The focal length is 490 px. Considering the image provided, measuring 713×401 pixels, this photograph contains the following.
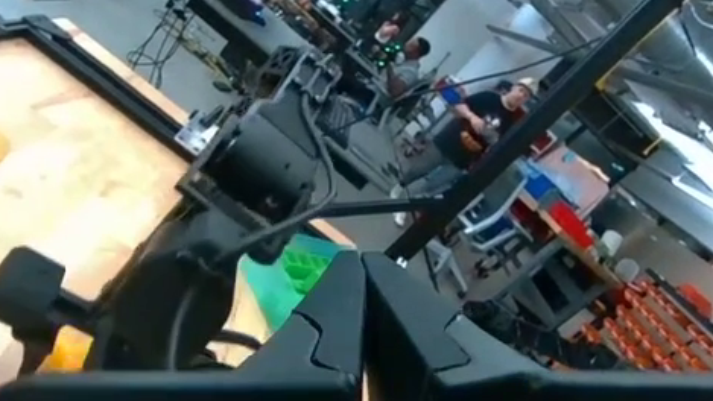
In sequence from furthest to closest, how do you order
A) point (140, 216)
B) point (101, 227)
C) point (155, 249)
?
point (140, 216)
point (101, 227)
point (155, 249)

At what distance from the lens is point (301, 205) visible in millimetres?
313

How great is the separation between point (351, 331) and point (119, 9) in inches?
149.12

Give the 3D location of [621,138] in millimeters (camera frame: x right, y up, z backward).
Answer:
(2521, 592, -4940)

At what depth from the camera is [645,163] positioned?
16.221 feet

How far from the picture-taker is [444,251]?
3.960 meters

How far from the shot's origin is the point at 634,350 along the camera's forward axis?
140.58 inches

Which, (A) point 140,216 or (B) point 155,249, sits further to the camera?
(A) point 140,216

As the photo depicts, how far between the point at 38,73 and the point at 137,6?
10.825 feet

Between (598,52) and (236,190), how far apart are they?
2.082 ft

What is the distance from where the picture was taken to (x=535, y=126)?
2.557 ft

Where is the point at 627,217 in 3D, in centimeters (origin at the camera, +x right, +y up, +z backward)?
(230.8, -14.9, -443.1)

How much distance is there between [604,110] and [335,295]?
5.444 m

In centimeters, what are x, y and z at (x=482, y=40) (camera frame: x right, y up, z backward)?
(120.2, 154.7, -485.0)

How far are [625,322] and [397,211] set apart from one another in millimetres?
3446

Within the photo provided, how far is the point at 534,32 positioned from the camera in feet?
15.849

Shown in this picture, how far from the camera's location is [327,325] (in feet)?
0.232

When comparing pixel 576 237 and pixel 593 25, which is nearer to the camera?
pixel 576 237

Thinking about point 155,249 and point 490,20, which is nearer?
point 155,249

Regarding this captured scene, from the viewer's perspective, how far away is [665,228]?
4599mm

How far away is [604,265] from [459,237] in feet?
3.525

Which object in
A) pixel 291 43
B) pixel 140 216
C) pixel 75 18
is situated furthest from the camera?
pixel 75 18

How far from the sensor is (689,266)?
4.275 metres
